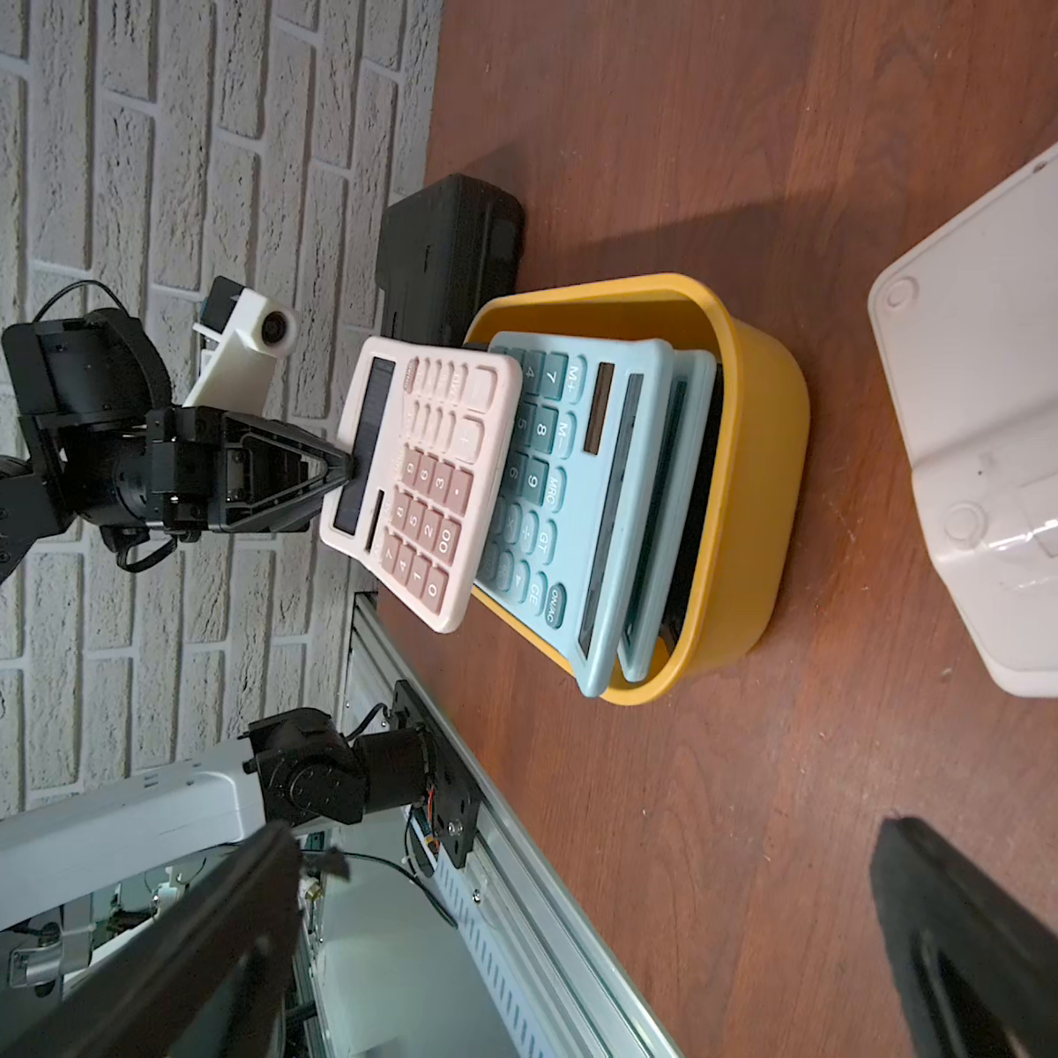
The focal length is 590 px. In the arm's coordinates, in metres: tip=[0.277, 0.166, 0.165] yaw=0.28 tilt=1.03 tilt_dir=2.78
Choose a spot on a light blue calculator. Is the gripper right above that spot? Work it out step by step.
Light blue calculator: at (561, 553)
Where the gripper would land: (999, 714)
Offset right in the image ~ -0.123 m
Offset up in the image ~ 0.049 m
Image right, in the arm's axes = (cos(yaw), sin(yaw)) = (cos(0.28), sin(0.28)) = (0.961, 0.276)
Image up, in the arm's axes = (-sin(yaw), cos(yaw)) = (-0.276, 0.961)
Move = offset right * image right + offset up * image up = -0.123 * (0.961, 0.276) + 0.049 * (-0.276, 0.961) = (-0.132, 0.013) m
Target = tip + move = (0.277, 0.166) + (-0.132, 0.013) = (0.145, 0.179) m
Distance to move = sqrt((-0.132)**2 + 0.013**2) = 0.133 m
Lined up (within 0.02 m)? 0.133 >= 0.02, so no
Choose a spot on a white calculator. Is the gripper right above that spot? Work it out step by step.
White calculator: at (431, 402)
Where the gripper would land: (999, 714)
Offset right in the image ~ -0.197 m
Offset up in the image ~ 0.117 m
Image right, in the arm's axes = (cos(yaw), sin(yaw)) = (cos(0.28), sin(0.28)) = (0.961, 0.276)
Image up, in the arm's axes = (-sin(yaw), cos(yaw)) = (-0.276, 0.961)
Move = offset right * image right + offset up * image up = -0.197 * (0.961, 0.276) + 0.117 * (-0.276, 0.961) = (-0.222, 0.058) m
Target = tip + move = (0.277, 0.166) + (-0.222, 0.058) = (0.055, 0.224) m
Distance to move = sqrt((-0.222)**2 + 0.058**2) = 0.229 m
Lined up (within 0.02 m)? 0.229 >= 0.02, so no
